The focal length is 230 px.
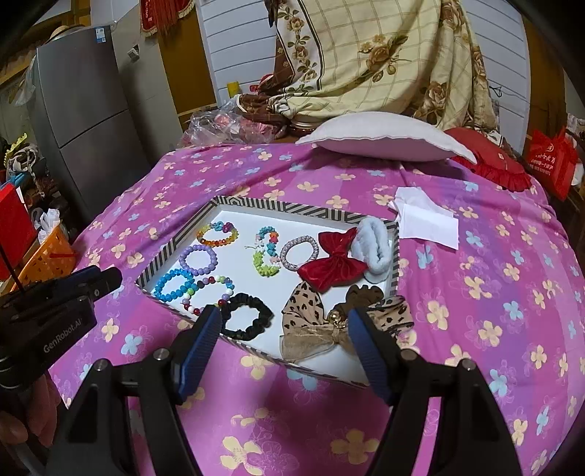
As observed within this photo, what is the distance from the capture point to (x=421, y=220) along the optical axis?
311 mm

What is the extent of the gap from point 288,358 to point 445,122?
1.012 m

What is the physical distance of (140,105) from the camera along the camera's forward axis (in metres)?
1.181

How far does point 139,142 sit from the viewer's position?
1.132 metres

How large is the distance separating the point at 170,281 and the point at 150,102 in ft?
5.347

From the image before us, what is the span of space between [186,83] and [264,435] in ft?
5.161

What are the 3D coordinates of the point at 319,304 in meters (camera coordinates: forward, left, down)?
(0.226, -0.039, 0.056)

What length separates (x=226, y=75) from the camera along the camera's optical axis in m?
0.930

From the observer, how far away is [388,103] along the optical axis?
591mm

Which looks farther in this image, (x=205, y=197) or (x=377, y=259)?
(x=205, y=197)

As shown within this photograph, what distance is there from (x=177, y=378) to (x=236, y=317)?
0.660 feet

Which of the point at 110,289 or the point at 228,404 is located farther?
the point at 228,404

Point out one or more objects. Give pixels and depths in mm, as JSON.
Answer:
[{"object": "leopard bow", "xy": [311, 311], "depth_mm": 229}]

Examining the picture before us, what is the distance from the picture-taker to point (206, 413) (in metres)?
0.182

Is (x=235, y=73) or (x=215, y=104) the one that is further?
(x=215, y=104)

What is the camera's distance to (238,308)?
27.1cm

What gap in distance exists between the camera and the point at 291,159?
1.726 ft

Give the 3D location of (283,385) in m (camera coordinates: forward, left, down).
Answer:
(0.199, -0.001, 0.138)
